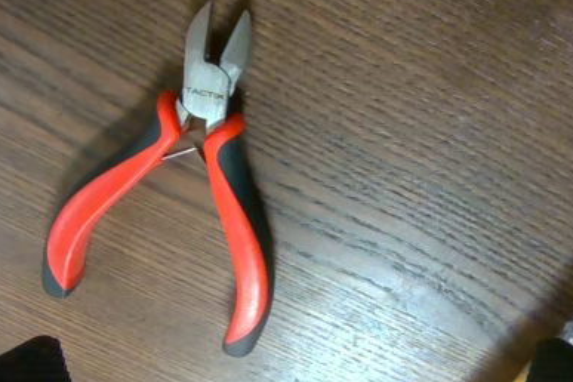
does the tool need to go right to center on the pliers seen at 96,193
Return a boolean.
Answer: False
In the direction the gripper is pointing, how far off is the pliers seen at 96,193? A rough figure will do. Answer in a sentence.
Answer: Looking down the gripper's axis, the fingertips are behind the pliers seen at 96,193 by 0.05 m.
